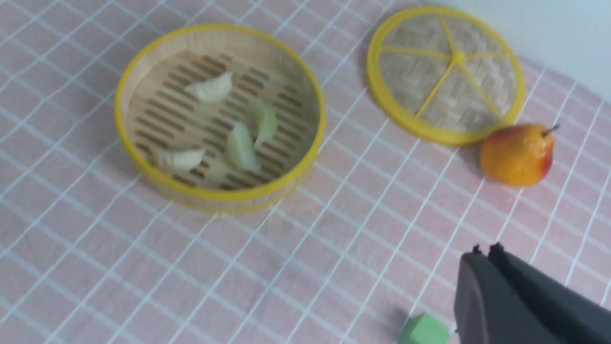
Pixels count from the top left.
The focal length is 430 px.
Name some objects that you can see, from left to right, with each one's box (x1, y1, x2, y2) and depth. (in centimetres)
- bamboo steamer basket: [115, 25, 325, 213], 50.0 cm
- white dumpling: [156, 149, 207, 171], 46.1 cm
- white dumpling: [185, 72, 233, 103], 49.9 cm
- white dumpling: [228, 122, 262, 173], 49.1 cm
- bamboo steamer basket: [367, 6, 526, 146], 57.0 cm
- orange pear: [479, 124, 559, 187], 49.3 cm

